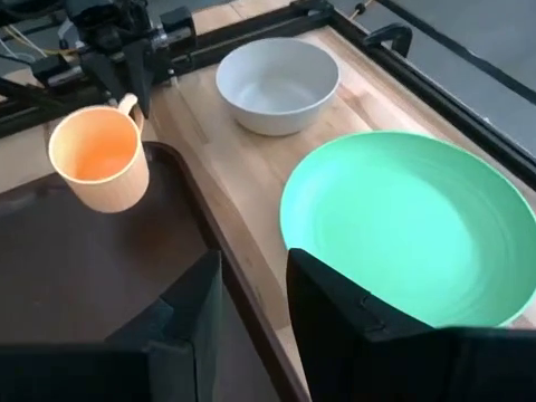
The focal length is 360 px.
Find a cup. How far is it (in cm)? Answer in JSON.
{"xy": [95, 151], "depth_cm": 39.5}
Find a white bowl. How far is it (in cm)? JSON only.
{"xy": [279, 73], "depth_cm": 56.9}
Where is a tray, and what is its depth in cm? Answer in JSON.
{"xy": [36, 271], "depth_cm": 42.9}
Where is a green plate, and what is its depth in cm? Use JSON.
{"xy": [401, 210], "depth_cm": 41.6}
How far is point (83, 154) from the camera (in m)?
0.385
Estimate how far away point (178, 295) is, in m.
0.074
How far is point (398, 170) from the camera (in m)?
0.444
